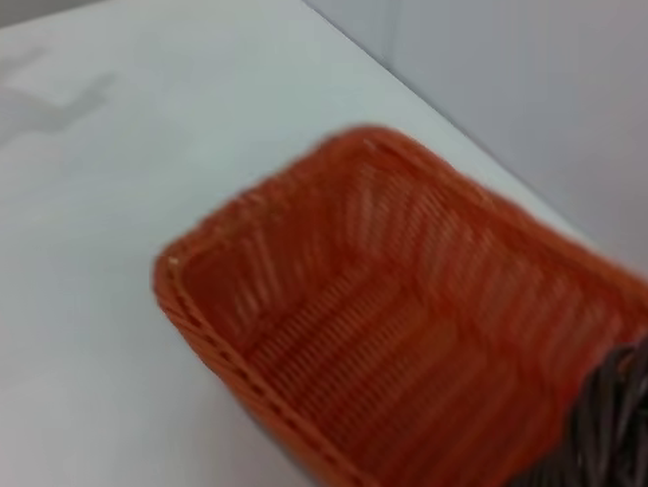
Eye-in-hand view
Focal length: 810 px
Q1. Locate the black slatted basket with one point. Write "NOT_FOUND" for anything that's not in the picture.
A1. NOT_FOUND

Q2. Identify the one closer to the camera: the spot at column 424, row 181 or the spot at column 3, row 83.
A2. It's the spot at column 424, row 181.

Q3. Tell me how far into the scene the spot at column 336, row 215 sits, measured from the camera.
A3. 0.587m from the camera.

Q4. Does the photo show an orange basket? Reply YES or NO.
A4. YES.

